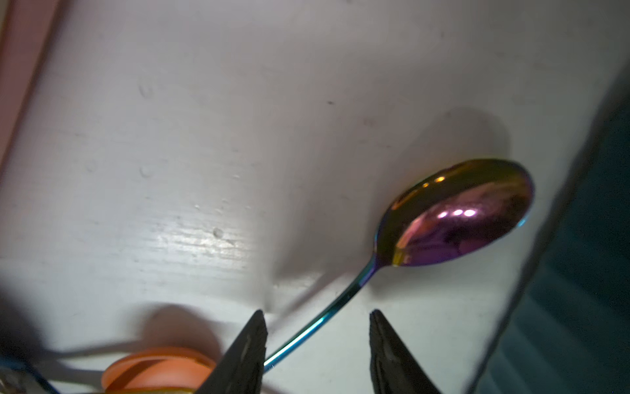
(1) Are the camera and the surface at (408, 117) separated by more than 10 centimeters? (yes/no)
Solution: No.
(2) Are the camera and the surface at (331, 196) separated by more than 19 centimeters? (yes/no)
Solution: No.
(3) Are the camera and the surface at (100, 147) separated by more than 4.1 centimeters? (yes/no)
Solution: Yes.
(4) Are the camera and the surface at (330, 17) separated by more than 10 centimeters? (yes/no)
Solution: No.
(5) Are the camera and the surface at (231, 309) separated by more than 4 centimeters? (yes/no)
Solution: Yes.
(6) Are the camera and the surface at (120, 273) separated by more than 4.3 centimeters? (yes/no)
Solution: Yes.
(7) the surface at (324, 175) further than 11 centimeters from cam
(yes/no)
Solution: No.
